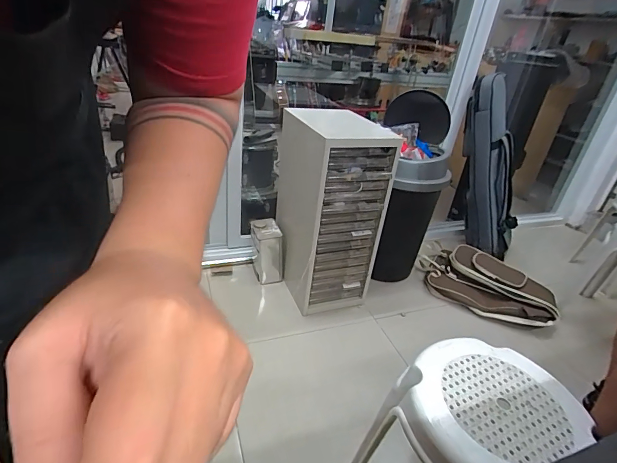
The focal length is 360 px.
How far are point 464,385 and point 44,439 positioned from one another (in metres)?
0.704

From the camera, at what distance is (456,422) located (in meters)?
0.594

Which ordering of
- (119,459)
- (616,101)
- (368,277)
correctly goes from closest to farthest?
1. (119,459)
2. (368,277)
3. (616,101)

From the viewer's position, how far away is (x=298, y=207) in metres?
1.387

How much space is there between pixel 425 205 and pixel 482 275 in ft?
1.366

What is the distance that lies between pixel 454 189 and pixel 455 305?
1.048 meters

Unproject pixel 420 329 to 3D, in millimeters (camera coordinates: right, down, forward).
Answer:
(470, 412, 1508)

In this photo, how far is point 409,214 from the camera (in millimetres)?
1592

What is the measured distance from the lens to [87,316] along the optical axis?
140mm

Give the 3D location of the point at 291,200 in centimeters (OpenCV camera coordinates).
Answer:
(-6.8, -12.6, 144.0)

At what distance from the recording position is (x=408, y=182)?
134.6 centimetres

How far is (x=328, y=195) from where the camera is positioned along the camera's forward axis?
4.021 ft

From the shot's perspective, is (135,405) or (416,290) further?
(416,290)

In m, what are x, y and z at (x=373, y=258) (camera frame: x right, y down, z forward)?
(0.252, 0.104, 1.393)

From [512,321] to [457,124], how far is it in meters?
0.900

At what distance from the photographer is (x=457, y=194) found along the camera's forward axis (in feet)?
7.622

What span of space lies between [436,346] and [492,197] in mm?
1260

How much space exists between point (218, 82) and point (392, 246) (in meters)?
1.395

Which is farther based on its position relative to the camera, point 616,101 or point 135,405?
point 616,101

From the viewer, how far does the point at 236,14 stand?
0.972 feet

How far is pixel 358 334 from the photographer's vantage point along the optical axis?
136.6cm

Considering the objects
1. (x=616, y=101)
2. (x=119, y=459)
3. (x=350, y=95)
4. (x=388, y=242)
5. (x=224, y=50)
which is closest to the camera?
(x=119, y=459)

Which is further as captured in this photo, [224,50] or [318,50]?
[318,50]
